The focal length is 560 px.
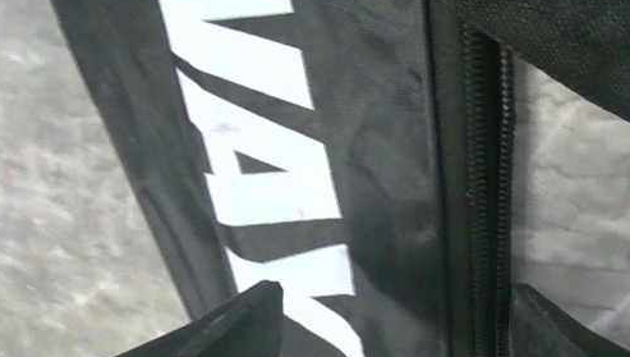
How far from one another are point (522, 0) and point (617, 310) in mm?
84

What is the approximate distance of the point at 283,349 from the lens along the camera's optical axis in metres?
0.19

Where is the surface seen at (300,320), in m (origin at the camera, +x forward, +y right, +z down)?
(0.183, -0.004, 0.047)

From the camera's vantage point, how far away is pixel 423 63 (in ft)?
0.42

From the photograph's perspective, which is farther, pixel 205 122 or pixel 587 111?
pixel 205 122

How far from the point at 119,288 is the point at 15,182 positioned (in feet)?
0.23

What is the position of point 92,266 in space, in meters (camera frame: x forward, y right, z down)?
(0.266, -0.098, 0.040)

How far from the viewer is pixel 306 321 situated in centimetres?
18.2

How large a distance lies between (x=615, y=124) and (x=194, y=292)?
15.3 cm

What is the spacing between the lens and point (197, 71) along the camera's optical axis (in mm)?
177

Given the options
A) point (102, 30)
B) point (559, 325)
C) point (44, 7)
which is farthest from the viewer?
point (44, 7)

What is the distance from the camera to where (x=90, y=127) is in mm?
229

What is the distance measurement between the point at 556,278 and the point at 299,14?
9.6cm

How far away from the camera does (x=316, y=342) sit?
0.600 ft

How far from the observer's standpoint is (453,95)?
12.5cm

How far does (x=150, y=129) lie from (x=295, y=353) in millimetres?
89

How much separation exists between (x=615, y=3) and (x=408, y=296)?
0.09 m

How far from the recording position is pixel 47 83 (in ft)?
0.77

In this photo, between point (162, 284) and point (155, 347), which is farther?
point (162, 284)

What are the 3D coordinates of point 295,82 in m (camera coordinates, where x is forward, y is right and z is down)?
(0.158, -0.004, -0.026)

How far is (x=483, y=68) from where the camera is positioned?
4.78 inches

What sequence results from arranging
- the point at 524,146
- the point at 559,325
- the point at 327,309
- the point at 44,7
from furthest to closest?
the point at 44,7
the point at 327,309
the point at 524,146
the point at 559,325
